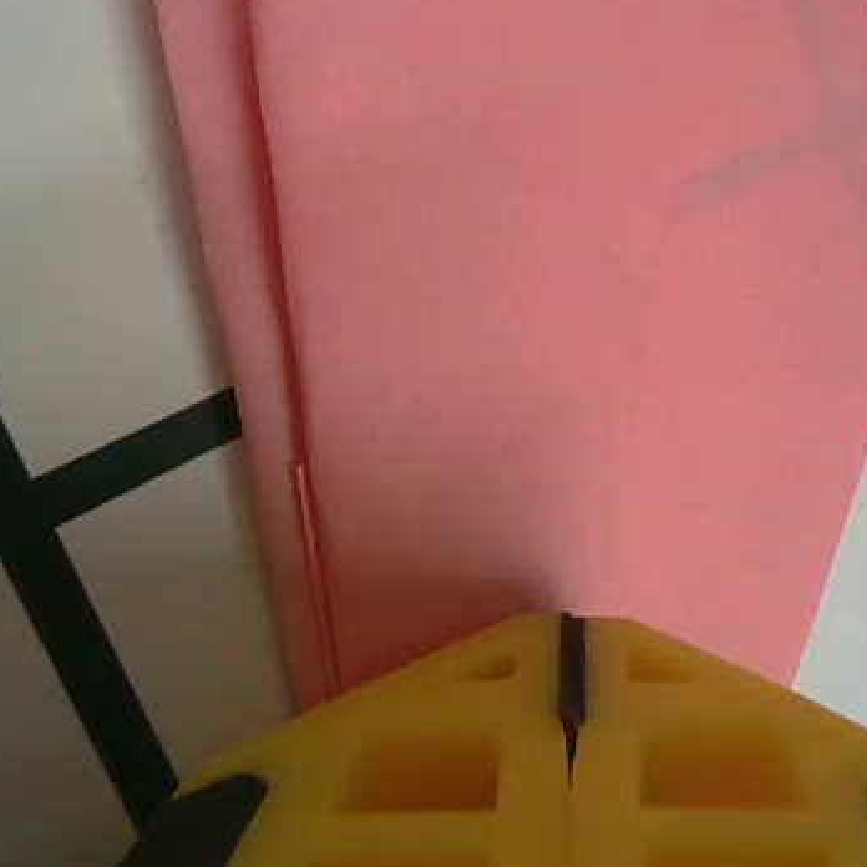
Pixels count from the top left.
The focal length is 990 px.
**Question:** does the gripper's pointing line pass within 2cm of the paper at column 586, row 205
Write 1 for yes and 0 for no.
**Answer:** 0

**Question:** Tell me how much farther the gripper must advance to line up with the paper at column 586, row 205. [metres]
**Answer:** 0.027m along the approach axis.

